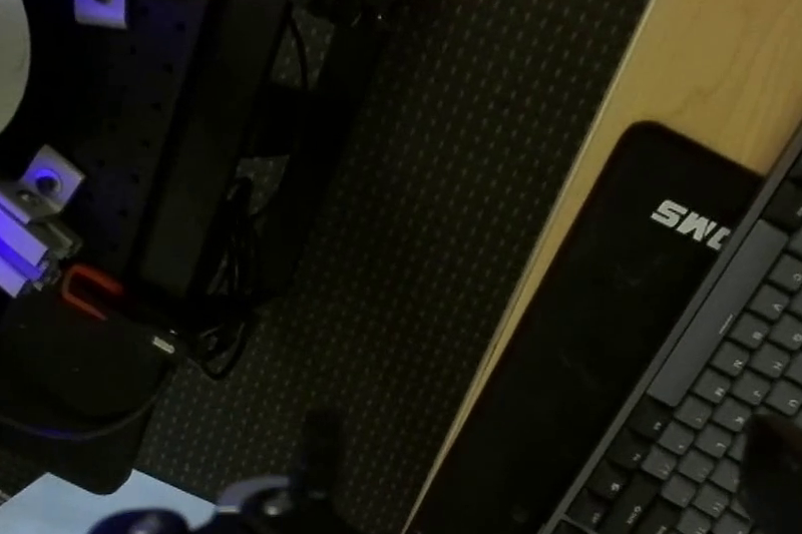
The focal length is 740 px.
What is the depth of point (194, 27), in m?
0.47
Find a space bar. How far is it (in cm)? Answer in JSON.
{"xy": [762, 245], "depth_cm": 41.3}
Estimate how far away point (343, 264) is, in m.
1.27
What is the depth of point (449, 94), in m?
1.17
